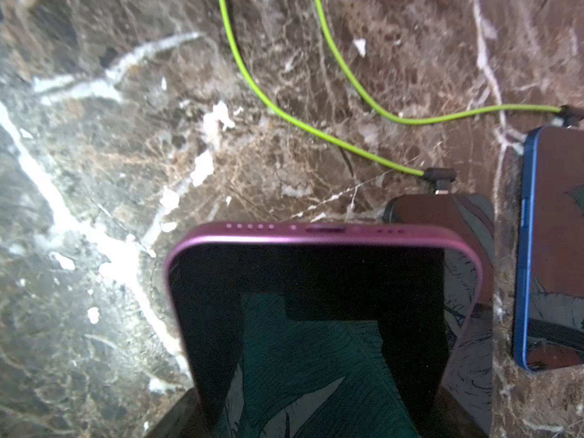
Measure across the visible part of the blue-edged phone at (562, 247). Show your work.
Actual size ≈ 14.5 cm
Edges: (555, 367), (570, 128)
Size in pixels = √((570 − 555)² + (367 − 128)²) = 239 px
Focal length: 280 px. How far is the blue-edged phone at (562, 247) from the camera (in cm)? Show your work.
Distance from the camera = focal length × actual size / size in pixels = 280 × 14.5 / 239 = 17.0 cm
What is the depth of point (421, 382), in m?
0.073
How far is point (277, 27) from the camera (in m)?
0.133
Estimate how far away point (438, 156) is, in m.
0.162
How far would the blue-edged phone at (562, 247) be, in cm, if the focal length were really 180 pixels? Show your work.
Distance from the camera = focal length × actual size / size in pixels = 180 × 14.5 / 239 = 10.9 cm
